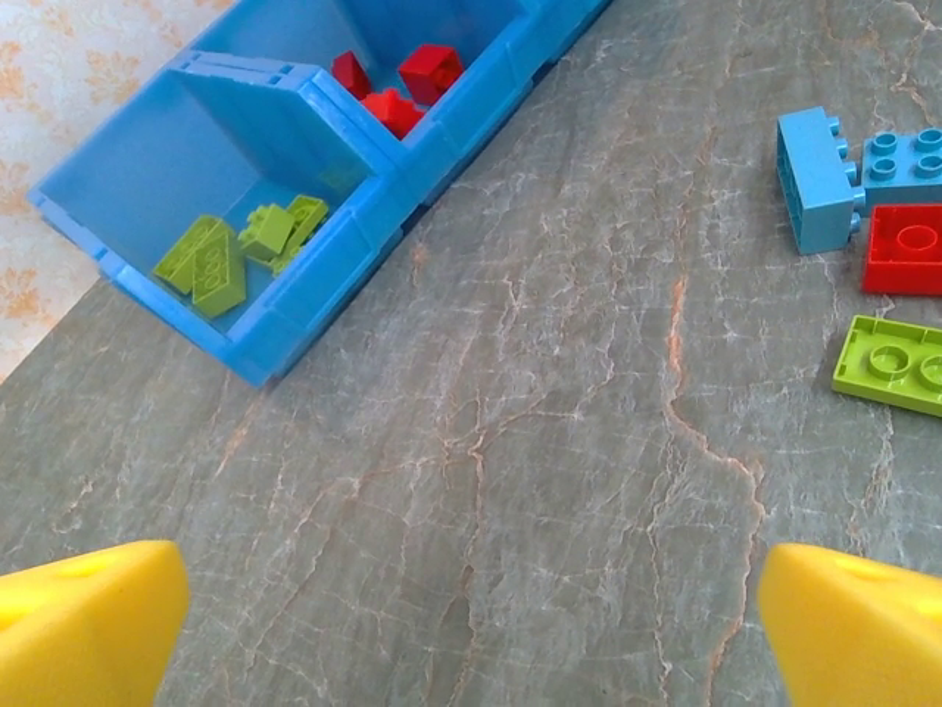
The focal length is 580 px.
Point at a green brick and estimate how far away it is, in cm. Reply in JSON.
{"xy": [174, 268], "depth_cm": 44.6}
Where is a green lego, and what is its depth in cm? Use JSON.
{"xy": [891, 360], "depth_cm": 22.3}
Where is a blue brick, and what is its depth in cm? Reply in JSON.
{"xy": [826, 199], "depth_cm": 24.5}
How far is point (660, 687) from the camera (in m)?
0.20
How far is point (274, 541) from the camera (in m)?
0.30
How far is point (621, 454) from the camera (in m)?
0.26
